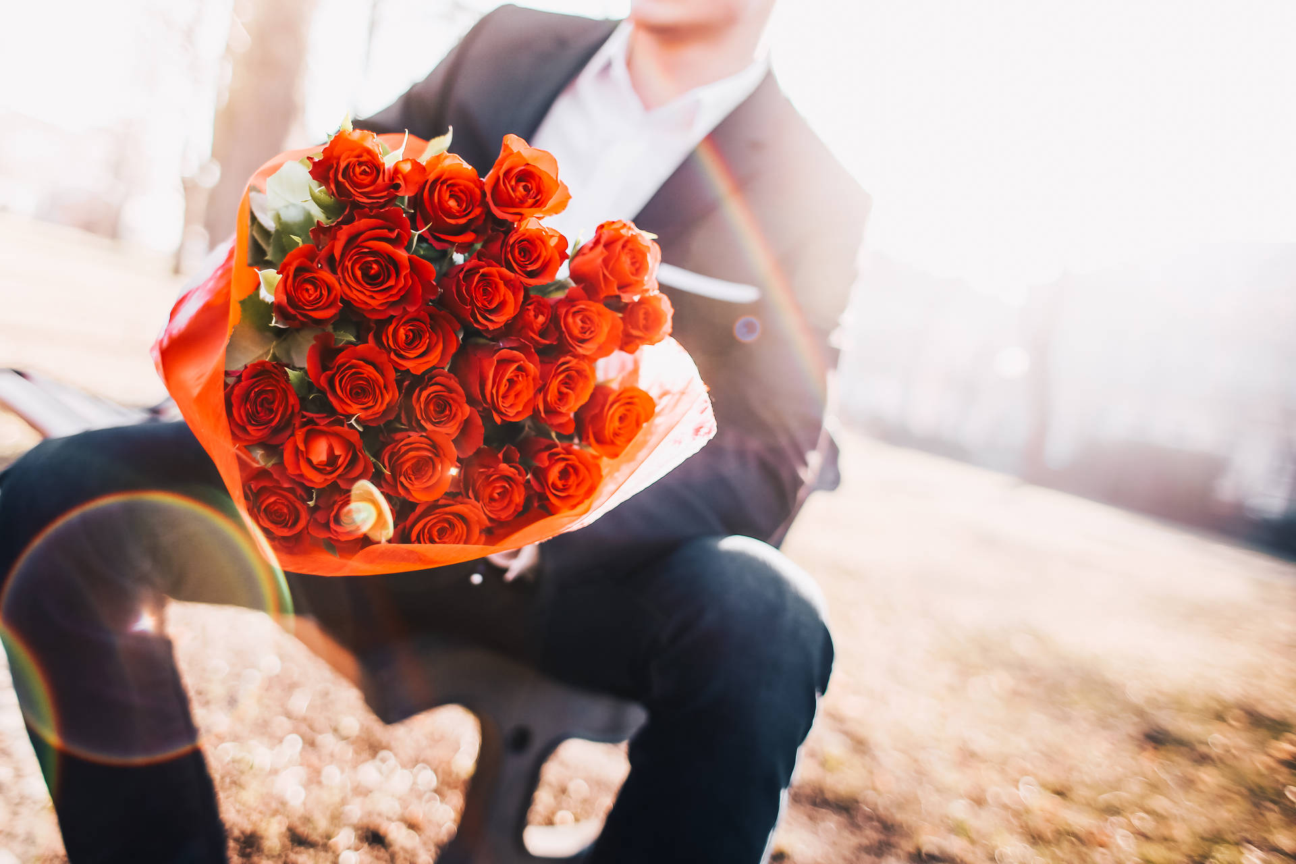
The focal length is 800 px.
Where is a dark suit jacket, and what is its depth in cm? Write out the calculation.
Location: (707, 232)
Edges: (551, 15), (804, 493)
Span in the image = √((804 - 551)² + (493 - 15)²) = 541 px
Actual span ≈ 54.5 cm
Distance = focal length × actual span / span in the image = 800 × 54.5 / 541 = 80.6 cm
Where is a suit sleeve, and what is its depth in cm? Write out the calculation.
Location: (727, 460)
Edges: (603, 572), (865, 204)
Span in the image = √((865 - 603)² + (572 - 204)²) = 452 px
Actual span ≈ 40.5 cm
Distance = focal length × actual span / span in the image = 800 × 40.5 / 452 = 71.7 cm
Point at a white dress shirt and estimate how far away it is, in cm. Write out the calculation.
Location: (626, 160)
Edges: (505, 576), (630, 25)
Span in the image = √((630 - 505)² + (576 - 25)²) = 565 px
Actual span ≈ 61.6 cm
Distance = focal length × actual span / span in the image = 800 × 61.6 / 565 = 87.2 cm
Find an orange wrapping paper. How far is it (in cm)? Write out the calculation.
Location: (211, 426)
Edges: (153, 356), (674, 465)
Span in the image = √((674 - 153)² + (465 - 356)²) = 532 px
Actual span ≈ 34.9 cm
Distance = focal length × actual span / span in the image = 800 × 34.9 / 532 = 52.5 cm
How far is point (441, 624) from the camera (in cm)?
68.2
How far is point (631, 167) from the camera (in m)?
0.867
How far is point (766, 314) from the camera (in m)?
0.798
